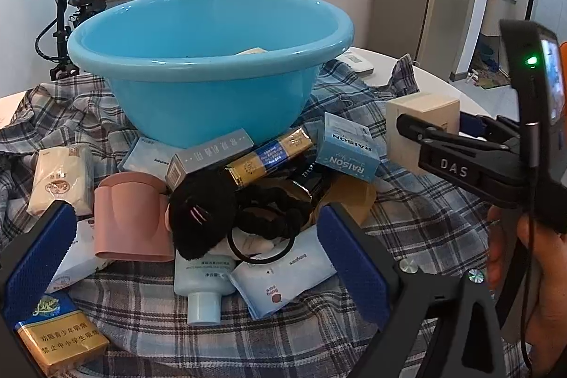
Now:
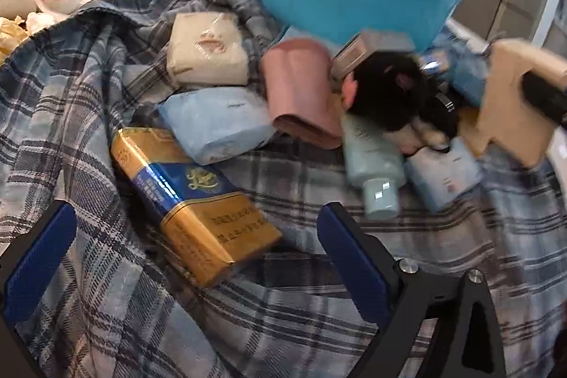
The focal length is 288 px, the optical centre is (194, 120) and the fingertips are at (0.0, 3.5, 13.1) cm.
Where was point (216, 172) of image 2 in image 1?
[62, 296]
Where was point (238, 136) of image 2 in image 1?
[69, 272]
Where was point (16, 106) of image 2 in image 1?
out of view
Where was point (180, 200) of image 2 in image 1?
[22, 324]
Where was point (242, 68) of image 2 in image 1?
[82, 203]
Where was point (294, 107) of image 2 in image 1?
[111, 243]
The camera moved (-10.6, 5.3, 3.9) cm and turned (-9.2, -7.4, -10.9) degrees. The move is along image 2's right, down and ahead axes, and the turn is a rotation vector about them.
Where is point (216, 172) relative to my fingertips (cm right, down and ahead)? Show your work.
Match in image 1: (62, 296)
Lens distortion: too large to triangulate
Estimated depth ≈ 15.2 cm
Right of the camera = (x - centre x) * depth / focal length = (216 - 194) * 15.2 / 288 = 1.2 cm
Down from the camera = (y - centre y) * depth / focal length = (172 - 120) * 15.2 / 288 = 2.7 cm
From the fingertips = (right, down, depth) - fingertips = (1.2, 2.7, 15.2) - (0.0, 3.5, 13.1) = (1.2, -0.8, 2.1) cm
Between the fingers? no
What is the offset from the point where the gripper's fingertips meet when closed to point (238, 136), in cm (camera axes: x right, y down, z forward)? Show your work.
Match in image 1: (69, 272)
Lens distortion: too large to triangulate
Estimated depth ≈ 15.6 cm
Right of the camera = (x - centre x) * depth / focal length = (238 - 194) * 15.6 / 288 = 2.4 cm
Down from the camera = (y - centre y) * depth / focal length = (136 - 120) * 15.6 / 288 = 0.9 cm
From the fingertips = (right, down, depth) - fingertips = (2.4, 0.9, 15.6) - (0.0, 3.5, 13.1) = (2.4, -2.6, 2.5) cm
Between the fingers? no
